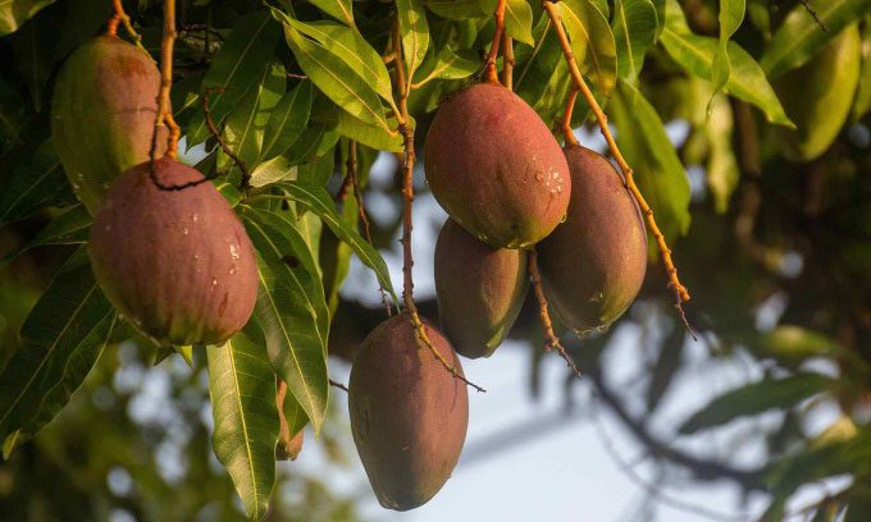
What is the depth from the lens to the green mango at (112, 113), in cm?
246.7
